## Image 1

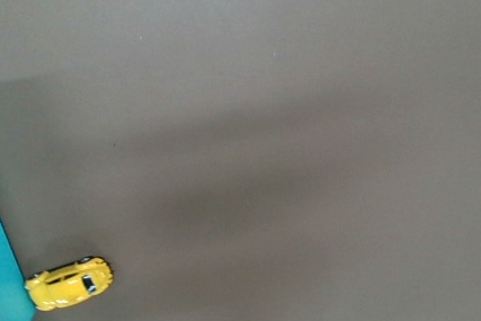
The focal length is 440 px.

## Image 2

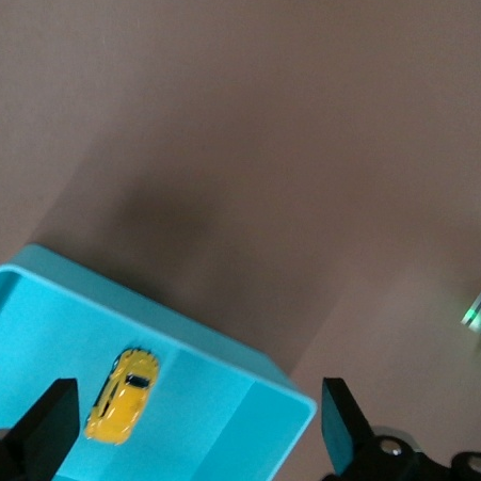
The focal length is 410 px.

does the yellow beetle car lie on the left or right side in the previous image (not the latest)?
left

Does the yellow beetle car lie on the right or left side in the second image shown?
left

